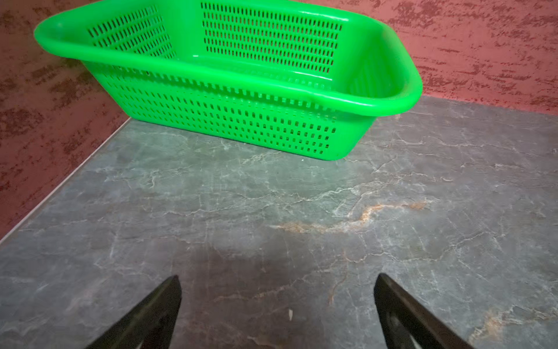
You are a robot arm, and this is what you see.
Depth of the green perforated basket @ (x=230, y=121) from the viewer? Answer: About 21.5 centimeters from the camera.
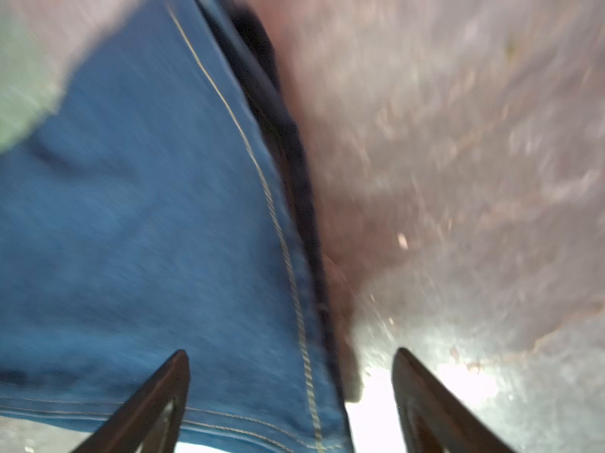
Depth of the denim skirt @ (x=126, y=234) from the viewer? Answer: About 15.1 centimeters from the camera.
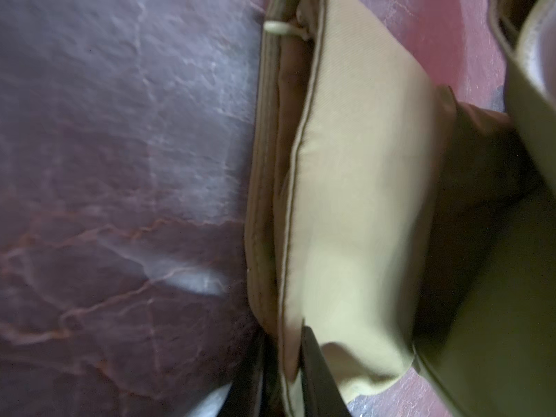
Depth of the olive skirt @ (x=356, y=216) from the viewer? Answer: About 10.2 centimeters from the camera.
